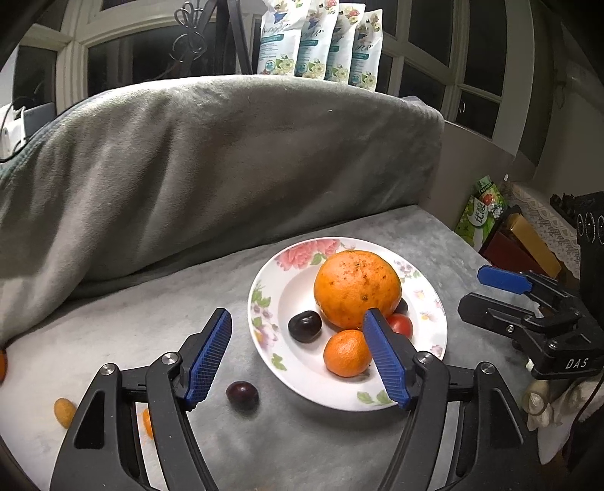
**To put the red tomato at column 401, row 324 on the opposite side of the dark plum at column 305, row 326 in the camera's view, should it be moved left or right?**
Left.

**If the dark plum and the red tomato at column 401, row 324 were both pushed rightward across the camera's view, which of the red tomato at column 401, row 324 or the dark plum would be in the lead?**
The red tomato.

